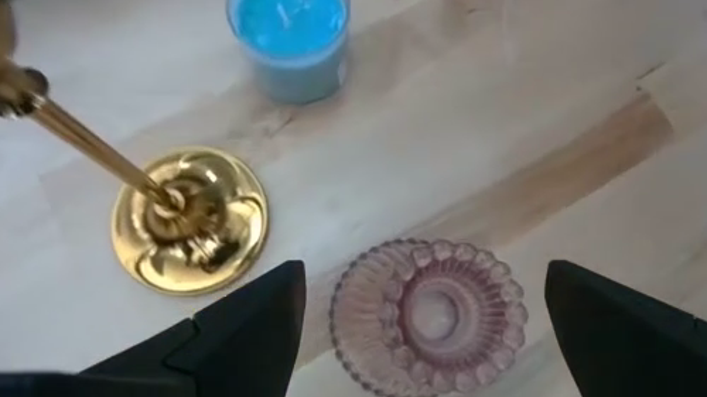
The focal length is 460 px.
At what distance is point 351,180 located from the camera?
0.214 m

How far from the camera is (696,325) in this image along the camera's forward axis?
6.8 centimetres

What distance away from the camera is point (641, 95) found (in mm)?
235

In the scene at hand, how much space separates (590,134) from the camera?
227mm

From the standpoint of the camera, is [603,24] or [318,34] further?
[603,24]

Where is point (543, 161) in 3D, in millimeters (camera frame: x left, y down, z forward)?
(-95, -18, 222)

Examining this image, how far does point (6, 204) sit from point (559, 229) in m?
0.245

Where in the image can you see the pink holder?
(427, 317)

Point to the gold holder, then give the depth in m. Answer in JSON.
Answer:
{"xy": [190, 219], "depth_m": 0.195}

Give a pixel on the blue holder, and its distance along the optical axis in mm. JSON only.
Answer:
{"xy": [289, 26], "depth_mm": 194}

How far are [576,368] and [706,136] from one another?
0.212m

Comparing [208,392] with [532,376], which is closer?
[208,392]

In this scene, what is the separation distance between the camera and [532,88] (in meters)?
0.232

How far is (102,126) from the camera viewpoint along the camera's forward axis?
0.703 feet

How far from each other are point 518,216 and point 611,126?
0.074 metres

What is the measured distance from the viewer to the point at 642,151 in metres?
0.225

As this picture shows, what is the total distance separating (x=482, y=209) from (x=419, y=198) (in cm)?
3.1

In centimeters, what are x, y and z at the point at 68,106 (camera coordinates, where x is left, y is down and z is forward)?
(12.8, -4.1, 21.6)

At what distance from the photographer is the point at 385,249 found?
0.674 ft

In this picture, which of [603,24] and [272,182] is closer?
[272,182]
